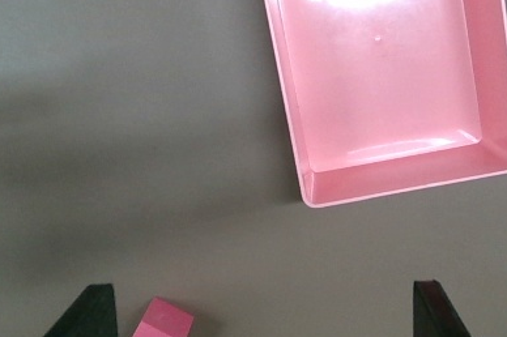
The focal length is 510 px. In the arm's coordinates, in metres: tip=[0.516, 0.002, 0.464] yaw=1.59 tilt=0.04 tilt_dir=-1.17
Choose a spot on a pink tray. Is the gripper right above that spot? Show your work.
Pink tray: at (502, 51)
Going straight down, the gripper lands at: (298, 105)
Gap right in the image ≈ 0.215 m
Gap up in the image ≈ 0.065 m
Image right, in the arm's axes = (cos(yaw), sin(yaw)) = (cos(1.59), sin(1.59)) = (-0.019, 1.000)
Image up, in the arm's axes = (-sin(yaw), cos(yaw)) = (-1.000, -0.019)
Move = gap right × image right + gap up × image up = 0.215 × (-0.019, 1.000) + 0.065 × (-1.000, -0.019) = (-0.069, 0.214) m
New position = tip + move = (0.516, 0.002) + (-0.069, 0.214) = (0.447, 0.216) m
Distance to move = √((-0.069)² + 0.214²) = 0.225 m
Lined up (within 0.02 m)? 0.225 ≥ 0.02, so no
